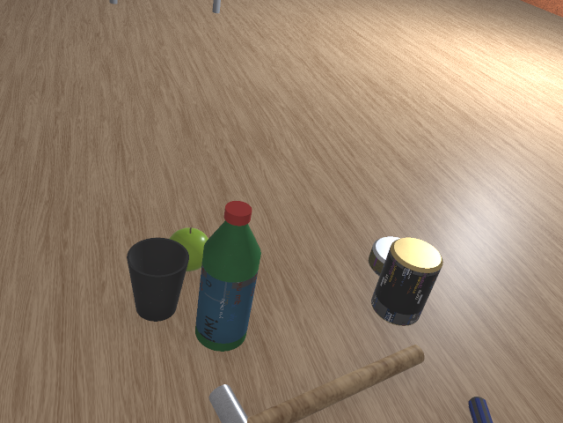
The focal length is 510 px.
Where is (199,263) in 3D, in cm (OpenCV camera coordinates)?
(-11.8, 7.5, 73.7)

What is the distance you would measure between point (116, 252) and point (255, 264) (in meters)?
0.282

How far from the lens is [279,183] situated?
1013 millimetres

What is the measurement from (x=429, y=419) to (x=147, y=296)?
37.5 cm

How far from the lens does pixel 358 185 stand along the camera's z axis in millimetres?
1060

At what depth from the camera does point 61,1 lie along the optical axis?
1778 mm

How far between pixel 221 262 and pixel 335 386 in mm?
201

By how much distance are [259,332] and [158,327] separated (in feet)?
0.431

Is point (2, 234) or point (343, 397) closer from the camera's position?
point (343, 397)

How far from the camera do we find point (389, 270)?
0.709 m

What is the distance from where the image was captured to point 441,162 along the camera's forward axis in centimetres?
121.7

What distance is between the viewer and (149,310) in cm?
65.7

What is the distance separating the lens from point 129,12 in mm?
1802

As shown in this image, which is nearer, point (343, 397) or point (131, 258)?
point (343, 397)

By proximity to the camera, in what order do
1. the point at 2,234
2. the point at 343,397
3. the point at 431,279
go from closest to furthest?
1. the point at 343,397
2. the point at 431,279
3. the point at 2,234

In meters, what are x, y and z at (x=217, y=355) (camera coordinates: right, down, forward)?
(-0.080, 0.180, 0.643)

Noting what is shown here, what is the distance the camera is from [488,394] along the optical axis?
66.4cm

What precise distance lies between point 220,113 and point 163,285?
0.693 meters

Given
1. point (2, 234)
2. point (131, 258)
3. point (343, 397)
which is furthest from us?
point (2, 234)

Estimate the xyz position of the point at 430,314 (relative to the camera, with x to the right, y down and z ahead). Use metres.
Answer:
(0.225, 0.154, 0.773)

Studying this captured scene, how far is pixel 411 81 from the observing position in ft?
5.551

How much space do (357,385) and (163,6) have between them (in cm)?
173.7
